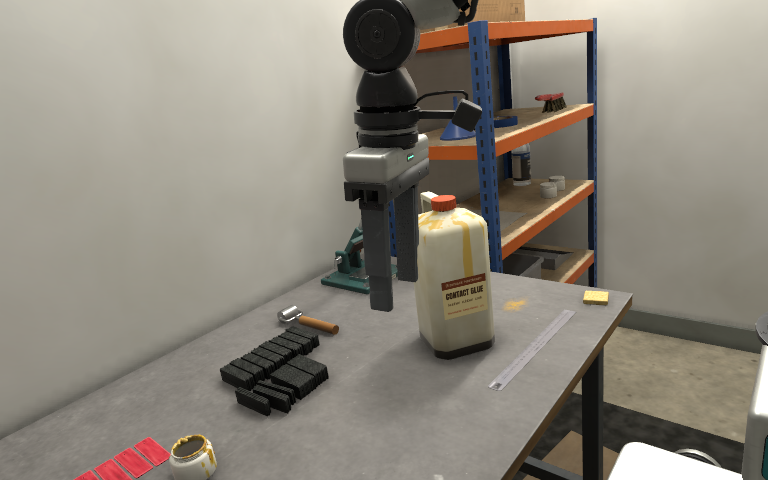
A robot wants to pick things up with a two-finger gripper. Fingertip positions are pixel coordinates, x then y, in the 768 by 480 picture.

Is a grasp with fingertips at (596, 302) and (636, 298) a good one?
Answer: No

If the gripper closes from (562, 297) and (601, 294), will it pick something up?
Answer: No

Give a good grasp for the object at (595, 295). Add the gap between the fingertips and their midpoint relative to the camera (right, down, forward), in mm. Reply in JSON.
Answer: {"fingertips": [[579, 298], [613, 300]], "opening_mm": 69, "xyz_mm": [469, 132, 1140]}

